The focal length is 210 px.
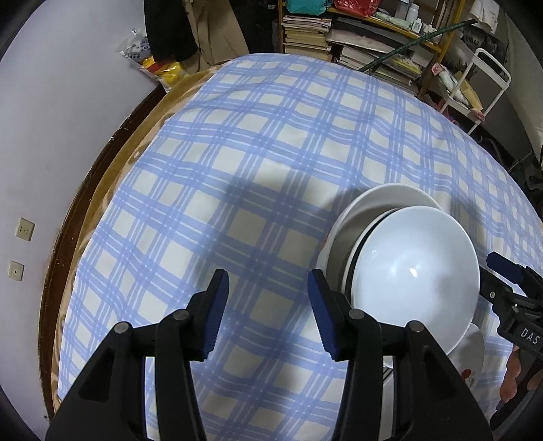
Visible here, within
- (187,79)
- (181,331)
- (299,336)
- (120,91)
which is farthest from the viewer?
(120,91)

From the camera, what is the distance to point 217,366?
151 mm

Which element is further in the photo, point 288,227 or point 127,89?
point 127,89

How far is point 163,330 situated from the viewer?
6.3 cm

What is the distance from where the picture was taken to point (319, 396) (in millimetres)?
140

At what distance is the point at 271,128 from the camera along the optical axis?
225mm

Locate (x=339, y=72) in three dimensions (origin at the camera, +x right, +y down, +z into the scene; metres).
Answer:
(0.118, -0.247, 0.272)

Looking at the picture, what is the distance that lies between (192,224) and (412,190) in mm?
197

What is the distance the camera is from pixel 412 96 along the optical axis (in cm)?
26.1

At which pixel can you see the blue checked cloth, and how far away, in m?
(238,152), 0.215 m

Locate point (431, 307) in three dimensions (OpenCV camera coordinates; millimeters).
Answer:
(133, 71, 122)

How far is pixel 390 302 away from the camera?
0.13 metres

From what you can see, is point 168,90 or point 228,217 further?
point 168,90

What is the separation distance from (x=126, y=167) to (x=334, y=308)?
12.33 inches

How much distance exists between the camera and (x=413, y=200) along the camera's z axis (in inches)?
5.37

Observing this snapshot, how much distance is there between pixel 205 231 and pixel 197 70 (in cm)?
89.9

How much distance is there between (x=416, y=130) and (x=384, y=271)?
0.23 metres

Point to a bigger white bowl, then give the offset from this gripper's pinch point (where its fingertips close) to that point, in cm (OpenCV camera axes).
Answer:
(383, 199), offset (8.6, -5.0, 0.9)

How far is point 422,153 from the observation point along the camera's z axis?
8.40 inches
